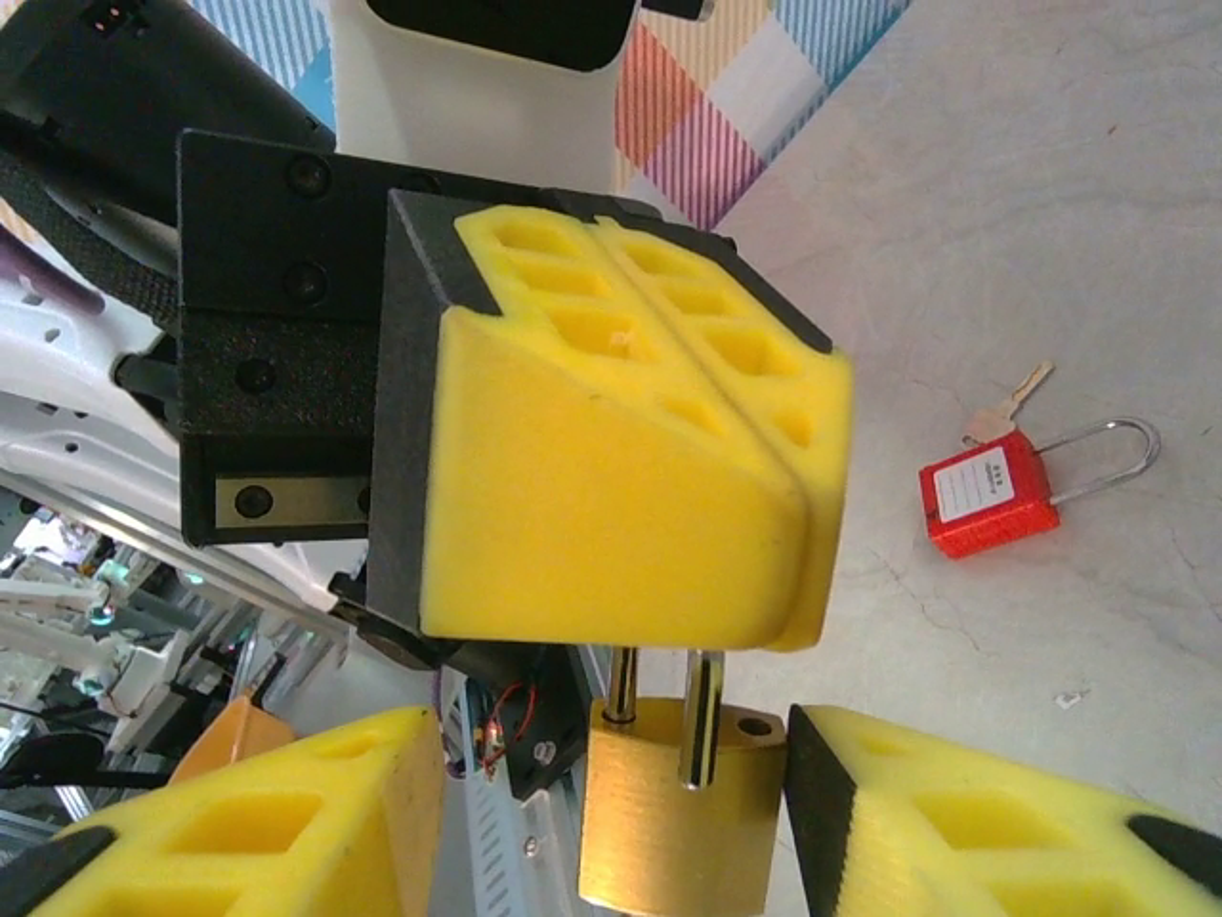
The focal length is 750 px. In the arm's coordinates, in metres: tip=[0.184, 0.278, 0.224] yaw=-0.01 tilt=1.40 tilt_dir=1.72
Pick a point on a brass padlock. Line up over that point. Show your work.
Brass padlock: pixel (676, 835)
Where the gripper would land: (614, 744)
Offset right in the picture ≈ 0.002 m
Offset up in the picture ≈ -0.010 m
Picture right, in the arm's axes = (cos(yaw), sin(yaw)) = (cos(-0.01), sin(-0.01)) = (1.000, -0.010)
Picture up, in the arm's axes = (-sin(yaw), cos(yaw)) = (0.010, 1.000)
Move = offset right * picture right + offset up * picture up = 0.002 * (1.000, -0.010) + (-0.010) * (0.010, 1.000) = (0.002, -0.010) m
Goal = tip + move = (0.184, 0.278) + (0.002, -0.010) = (0.186, 0.268) m
Distance to move = sqrt(0.002^2 + (-0.010)^2) = 0.010 m
Lined up before moving (within 0.02 m)? 0.010 < 0.02, so yes
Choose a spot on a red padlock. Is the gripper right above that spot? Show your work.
Red padlock: pixel (986, 497)
Where the gripper would land: (614, 744)
Offset right in the picture ≈ 0.027 m
Offset up in the picture ≈ 0.172 m
Picture right, in the arm's axes = (cos(yaw), sin(yaw)) = (cos(-0.01), sin(-0.01)) = (1.000, -0.010)
Picture up, in the arm's axes = (-sin(yaw), cos(yaw)) = (0.010, 1.000)
Move = offset right * picture right + offset up * picture up = 0.027 * (1.000, -0.010) + 0.172 * (0.010, 1.000) = (0.029, 0.172) m
Goal = tip + move = (0.184, 0.278) + (0.029, 0.172) = (0.213, 0.450) m
Distance to move = sqrt(0.029^2 + 0.172^2) = 0.174 m
Lined up (within 0.02 m)? 0.174 >= 0.02, so no
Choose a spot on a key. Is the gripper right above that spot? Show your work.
Key: pixel (990, 425)
Where the gripper would land: (614, 744)
Offset right in the picture ≈ 0.042 m
Offset up in the picture ≈ 0.224 m
Picture right, in the arm's axes = (cos(yaw), sin(yaw)) = (cos(-0.01), sin(-0.01)) = (1.000, -0.010)
Picture up, in the arm's axes = (-sin(yaw), cos(yaw)) = (0.010, 1.000)
Move = offset right * picture right + offset up * picture up = 0.042 * (1.000, -0.010) + 0.224 * (0.010, 1.000) = (0.044, 0.224) m
Goal = tip + move = (0.184, 0.278) + (0.044, 0.224) = (0.228, 0.502) m
Distance to move = sqrt(0.044^2 + 0.224^2) = 0.228 m
Lined up (within 0.02 m)? 0.228 >= 0.02, so no
